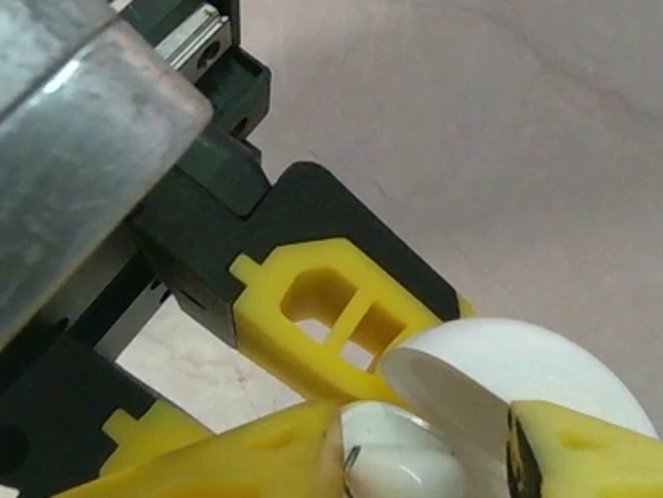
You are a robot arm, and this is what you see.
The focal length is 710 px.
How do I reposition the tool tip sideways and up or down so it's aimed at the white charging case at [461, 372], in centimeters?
Right by 0.5cm; up by 0.8cm

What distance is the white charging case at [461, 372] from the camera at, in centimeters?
9.3cm

